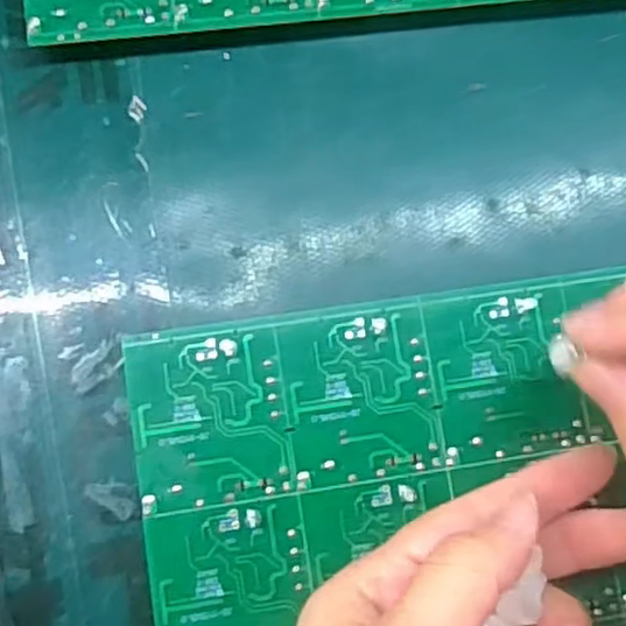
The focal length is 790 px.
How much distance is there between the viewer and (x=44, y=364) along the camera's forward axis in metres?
0.246

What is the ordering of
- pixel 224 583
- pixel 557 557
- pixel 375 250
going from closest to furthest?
1. pixel 557 557
2. pixel 224 583
3. pixel 375 250

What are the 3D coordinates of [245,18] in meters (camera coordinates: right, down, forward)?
(-0.021, -0.094, 0.257)

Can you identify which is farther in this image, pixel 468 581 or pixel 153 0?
pixel 153 0

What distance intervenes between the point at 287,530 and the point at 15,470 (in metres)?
0.084

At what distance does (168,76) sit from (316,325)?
9.6cm

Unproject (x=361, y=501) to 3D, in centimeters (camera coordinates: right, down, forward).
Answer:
(1.5, 5.7, 23.3)

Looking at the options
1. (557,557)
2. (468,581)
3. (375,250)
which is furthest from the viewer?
(375,250)

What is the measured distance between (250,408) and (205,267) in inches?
1.89

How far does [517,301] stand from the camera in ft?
0.802

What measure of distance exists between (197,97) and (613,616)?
8.21 inches

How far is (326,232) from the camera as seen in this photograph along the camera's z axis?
0.840 feet

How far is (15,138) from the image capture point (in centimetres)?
25.7

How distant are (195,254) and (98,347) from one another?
0.137ft

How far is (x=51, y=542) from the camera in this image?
0.777 feet

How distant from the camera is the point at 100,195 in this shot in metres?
0.255

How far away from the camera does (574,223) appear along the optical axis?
259 millimetres

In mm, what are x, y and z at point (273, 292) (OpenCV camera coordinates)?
(-12, -6, 252)

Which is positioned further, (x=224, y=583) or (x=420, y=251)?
(x=420, y=251)

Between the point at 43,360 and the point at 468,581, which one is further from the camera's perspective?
the point at 43,360

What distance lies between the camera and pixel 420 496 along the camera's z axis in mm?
233

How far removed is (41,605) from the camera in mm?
233

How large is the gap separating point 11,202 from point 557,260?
17.6cm
